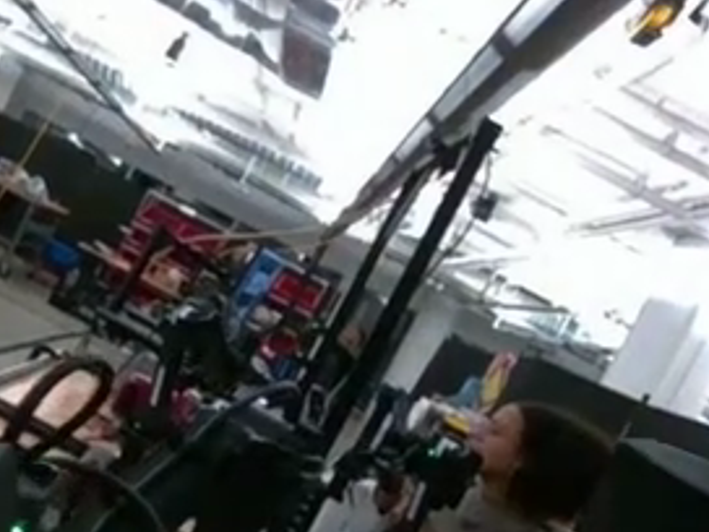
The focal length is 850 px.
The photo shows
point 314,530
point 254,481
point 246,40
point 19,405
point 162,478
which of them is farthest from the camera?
point 246,40

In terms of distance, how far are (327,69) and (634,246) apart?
223.3 centimetres

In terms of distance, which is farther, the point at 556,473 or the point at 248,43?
the point at 248,43

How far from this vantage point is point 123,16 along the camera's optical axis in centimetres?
560.9

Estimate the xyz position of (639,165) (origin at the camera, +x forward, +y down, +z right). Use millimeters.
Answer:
(5066, -553, 1584)

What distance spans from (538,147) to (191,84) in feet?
7.479

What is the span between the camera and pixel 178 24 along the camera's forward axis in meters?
5.656

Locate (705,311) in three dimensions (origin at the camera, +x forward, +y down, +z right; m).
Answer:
(5.134, 0.276, 1.990)

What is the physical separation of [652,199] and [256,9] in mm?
2675

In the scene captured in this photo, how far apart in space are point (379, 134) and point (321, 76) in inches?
21.37

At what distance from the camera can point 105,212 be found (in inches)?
227.27

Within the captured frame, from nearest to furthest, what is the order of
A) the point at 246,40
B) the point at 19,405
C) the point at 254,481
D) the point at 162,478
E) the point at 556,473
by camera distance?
the point at 162,478 → the point at 254,481 → the point at 19,405 → the point at 556,473 → the point at 246,40

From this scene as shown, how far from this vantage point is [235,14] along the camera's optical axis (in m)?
5.510

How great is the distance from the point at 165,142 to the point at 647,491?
5830 millimetres

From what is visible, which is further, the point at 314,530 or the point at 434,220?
the point at 314,530

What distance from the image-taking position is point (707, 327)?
5109 mm

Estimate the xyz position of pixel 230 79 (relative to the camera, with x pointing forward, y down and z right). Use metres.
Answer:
(5.708, -1.239, -0.845)

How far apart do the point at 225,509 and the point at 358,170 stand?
17.115ft

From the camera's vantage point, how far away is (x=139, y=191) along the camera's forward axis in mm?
5788

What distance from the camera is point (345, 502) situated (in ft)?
8.545

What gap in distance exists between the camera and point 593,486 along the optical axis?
2068 mm

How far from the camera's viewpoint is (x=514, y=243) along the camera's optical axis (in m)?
5.753

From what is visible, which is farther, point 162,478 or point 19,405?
point 19,405
